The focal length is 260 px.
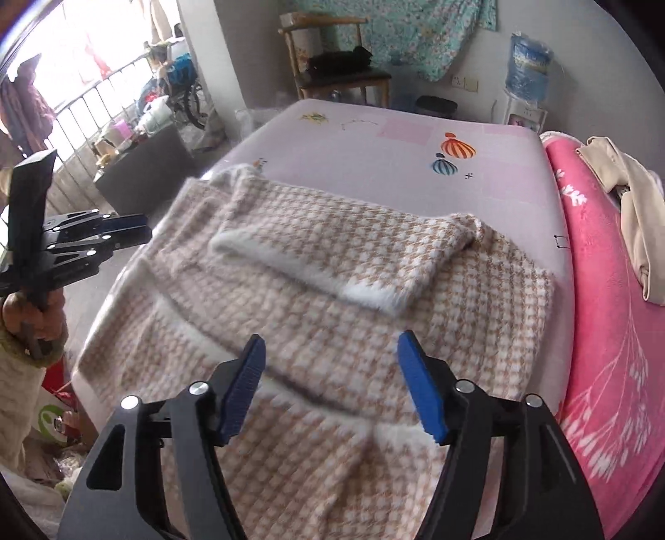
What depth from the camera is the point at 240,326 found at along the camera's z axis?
0.659 feet

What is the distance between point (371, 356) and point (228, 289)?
145 mm

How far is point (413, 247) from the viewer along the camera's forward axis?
217 mm

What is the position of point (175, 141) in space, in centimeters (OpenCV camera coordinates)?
(-82.3, -71.6, 104.3)

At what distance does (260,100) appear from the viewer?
50.19 inches

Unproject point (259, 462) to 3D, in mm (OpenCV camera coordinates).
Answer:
(-52, 141, 150)

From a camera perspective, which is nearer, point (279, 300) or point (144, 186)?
point (279, 300)

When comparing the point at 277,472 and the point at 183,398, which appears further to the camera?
the point at 277,472

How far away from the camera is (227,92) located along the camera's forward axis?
117.3cm

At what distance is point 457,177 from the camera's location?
322 millimetres

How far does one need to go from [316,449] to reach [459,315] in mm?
151

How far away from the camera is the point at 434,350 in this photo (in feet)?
0.579

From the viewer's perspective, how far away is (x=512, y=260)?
206 millimetres

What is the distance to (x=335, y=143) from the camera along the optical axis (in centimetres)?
40.3

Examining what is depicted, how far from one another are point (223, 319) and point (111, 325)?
19.3cm

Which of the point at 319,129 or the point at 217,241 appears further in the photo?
the point at 319,129

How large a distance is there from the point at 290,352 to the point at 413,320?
0.317 feet
